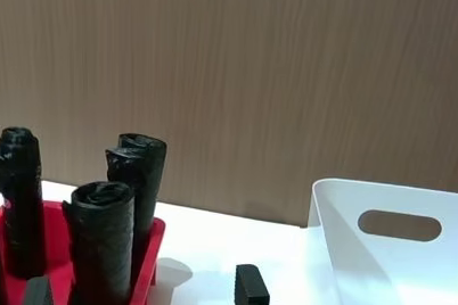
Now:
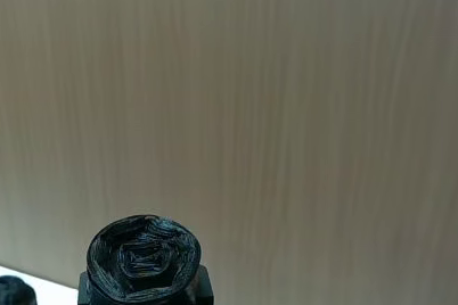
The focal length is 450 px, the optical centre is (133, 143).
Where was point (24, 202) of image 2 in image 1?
out of view
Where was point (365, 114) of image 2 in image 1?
[284, 18]
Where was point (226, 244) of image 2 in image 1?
[175, 128]
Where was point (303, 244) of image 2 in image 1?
[235, 123]
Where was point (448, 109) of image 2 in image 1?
[340, 15]
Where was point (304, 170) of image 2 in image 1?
[238, 63]
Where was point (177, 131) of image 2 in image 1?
[139, 34]
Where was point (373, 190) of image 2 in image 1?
[287, 78]
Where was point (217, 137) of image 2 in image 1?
[172, 38]
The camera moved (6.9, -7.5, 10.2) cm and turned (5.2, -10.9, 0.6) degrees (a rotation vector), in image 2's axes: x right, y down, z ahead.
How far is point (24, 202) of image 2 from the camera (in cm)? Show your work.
Same point in image 1: out of view, so can't triangulate
Depth by eye ≈ 60.7 cm
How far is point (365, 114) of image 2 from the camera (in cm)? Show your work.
Same point in image 1: (284, 18)
Lens distortion: small
With the camera's turn undone = (284, 18) rotated by (-5.2, 10.9, -0.6) degrees = (381, 50)
Shift in y = 50 - 114 = -64 px
Pixels from centre = 50 - 143 = -93 px
Depth = (focal length * move down - pixels from centre * move ahead) / shift = (450 * (-7.5) - (-93) * 10.2) / (-64) = (-3375 - (-948.6)) / (-64) = -2426.4 / (-64) = 37.9 cm
